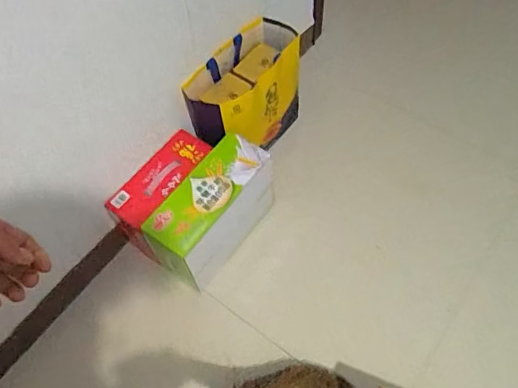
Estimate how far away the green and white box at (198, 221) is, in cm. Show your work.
Edges: (263, 149), (164, 266)
Real size ≈ 38.2 cm
Size in the image = √((263 - 164)² + (266 - 149)²) = 153 px
Focal length ≈ 480 px
Distance = focal length · real size / size in the image = 480 · 38.2 / 153 = 119.8 cm
